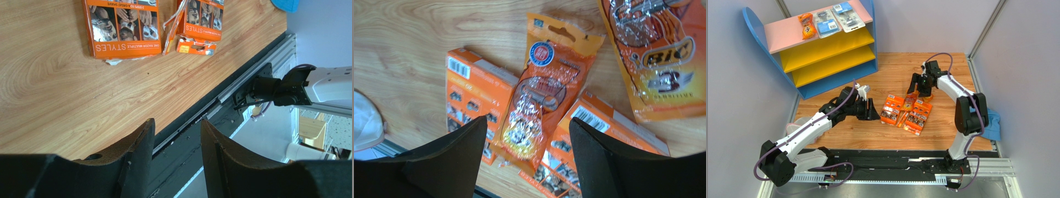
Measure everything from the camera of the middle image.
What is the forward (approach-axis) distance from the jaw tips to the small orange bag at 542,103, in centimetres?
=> 3.5
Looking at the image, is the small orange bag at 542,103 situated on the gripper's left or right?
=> right
